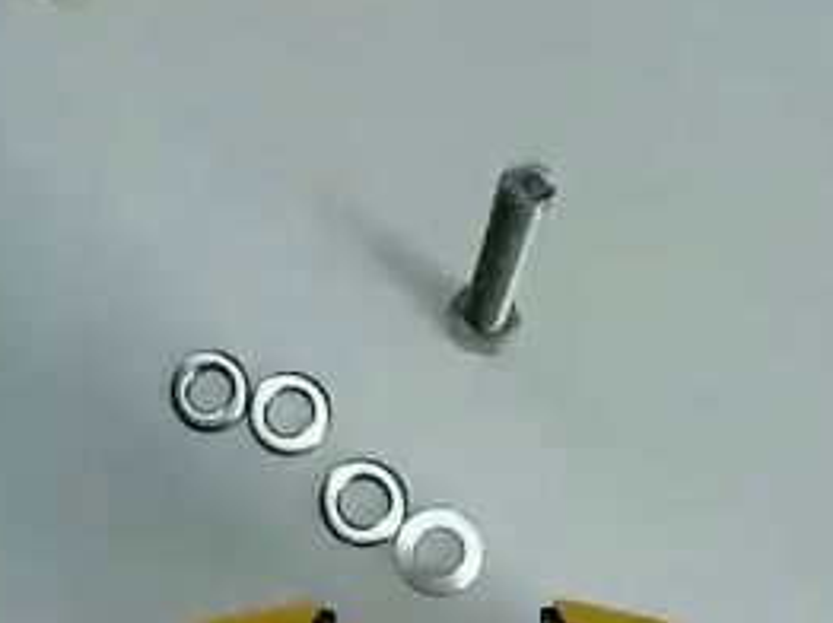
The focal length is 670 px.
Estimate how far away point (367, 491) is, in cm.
14.4
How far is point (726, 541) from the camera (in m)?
0.14
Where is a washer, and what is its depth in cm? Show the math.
Location: (437, 583)
Opposite edges: (395, 553), (481, 553)
Span in the image = 481 - 395 = 86 px
Actual span ≈ 1.9 cm
Depth = focal length * actual span / span in the image = 670 * 1.9 / 86 = 14.8 cm
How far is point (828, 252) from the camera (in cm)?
17.2
